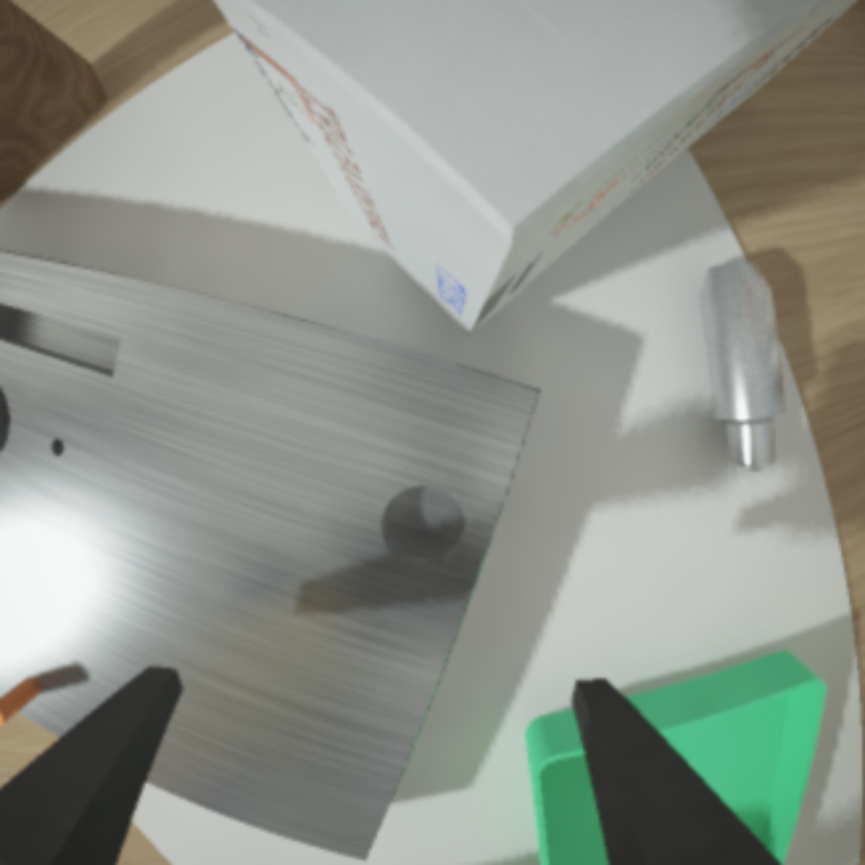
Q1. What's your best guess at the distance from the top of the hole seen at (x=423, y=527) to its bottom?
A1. 6 mm.

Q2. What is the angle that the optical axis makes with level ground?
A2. 84 deg.

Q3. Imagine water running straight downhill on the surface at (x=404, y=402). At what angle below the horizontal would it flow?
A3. 0 deg.

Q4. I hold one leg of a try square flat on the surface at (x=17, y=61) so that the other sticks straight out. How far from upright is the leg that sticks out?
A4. 90 deg.

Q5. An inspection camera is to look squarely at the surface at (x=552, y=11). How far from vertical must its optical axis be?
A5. 0 deg.

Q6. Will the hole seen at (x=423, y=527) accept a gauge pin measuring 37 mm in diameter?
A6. No.

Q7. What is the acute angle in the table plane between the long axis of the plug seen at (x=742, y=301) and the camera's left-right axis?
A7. 81 deg.

